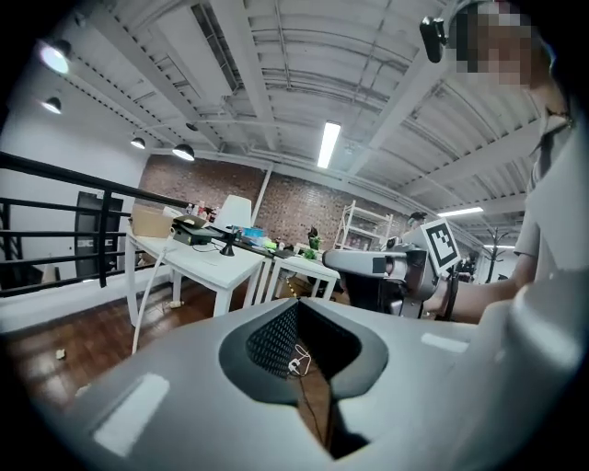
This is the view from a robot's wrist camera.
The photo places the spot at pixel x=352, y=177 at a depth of 9.9 ft.
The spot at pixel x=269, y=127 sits 7.7 ft from the camera.
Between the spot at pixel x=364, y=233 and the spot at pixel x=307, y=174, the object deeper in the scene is the spot at pixel x=307, y=174.
